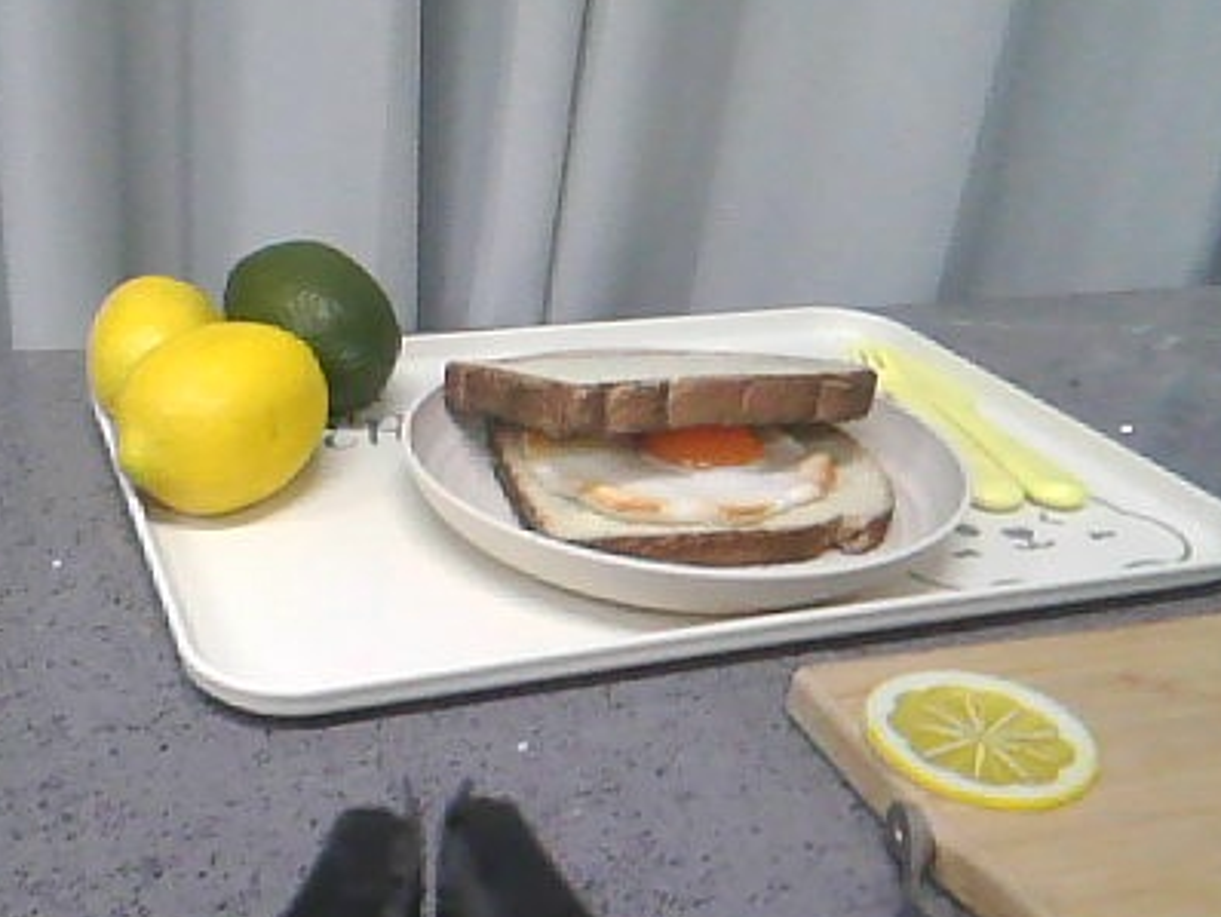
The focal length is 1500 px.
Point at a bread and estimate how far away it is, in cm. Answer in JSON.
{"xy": [581, 391], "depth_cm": 47.4}
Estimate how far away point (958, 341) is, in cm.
72.4
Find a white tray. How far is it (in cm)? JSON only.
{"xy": [320, 602], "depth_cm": 47.7}
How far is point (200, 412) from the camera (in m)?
0.494
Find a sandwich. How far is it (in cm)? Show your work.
Location: (710, 458)
Opposite edges: (492, 458), (872, 458)
Size in the image = 872 − 492 = 380 px
Real size ≈ 13.6 cm
Distance from the camera = focal length × real size / size in the image = 1500 × 13.6 / 380 = 53.7 cm
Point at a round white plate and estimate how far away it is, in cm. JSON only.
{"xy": [820, 581], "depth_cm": 45.4}
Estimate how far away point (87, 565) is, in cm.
49.4
